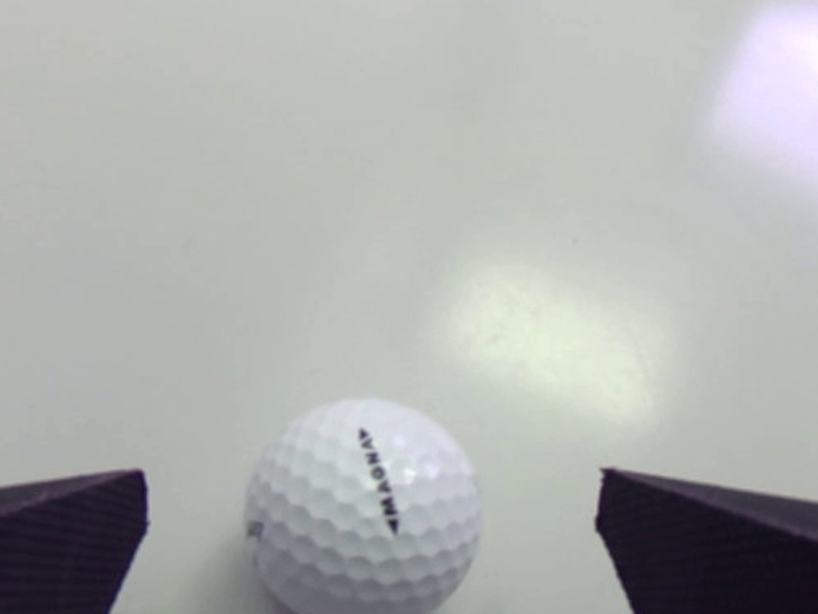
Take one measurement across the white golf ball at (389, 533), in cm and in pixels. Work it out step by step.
Actual size ≈ 4.1 cm
Edges: (265, 451), (462, 582)
Apparent size = sqrt((462 - 265)^2 + (582 - 451)^2) = 237 px
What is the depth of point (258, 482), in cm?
12.4
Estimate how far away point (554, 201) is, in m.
0.21
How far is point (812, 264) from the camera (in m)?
0.20
